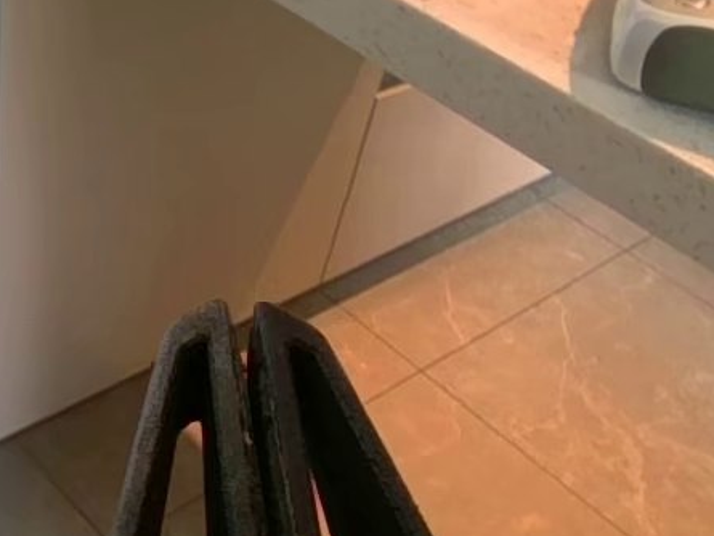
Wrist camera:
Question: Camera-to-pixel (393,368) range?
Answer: 5.2 ft.

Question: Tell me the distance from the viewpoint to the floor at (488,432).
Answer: 5.1 ft.

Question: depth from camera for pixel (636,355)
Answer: 5.7 ft.

